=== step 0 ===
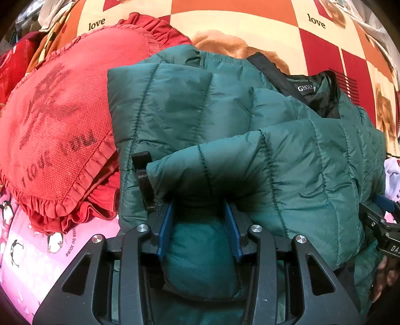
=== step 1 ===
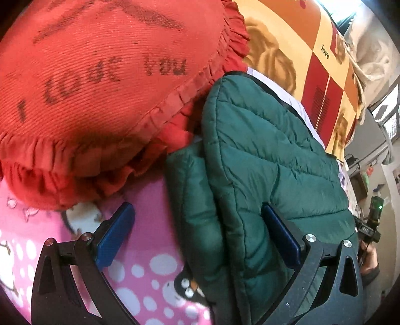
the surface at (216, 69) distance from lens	0.157 m
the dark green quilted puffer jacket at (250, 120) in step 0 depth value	0.134 m
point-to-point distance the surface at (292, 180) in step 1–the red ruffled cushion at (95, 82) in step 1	0.168 m
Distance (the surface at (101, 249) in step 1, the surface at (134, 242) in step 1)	0.036 m
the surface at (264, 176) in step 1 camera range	0.107 m
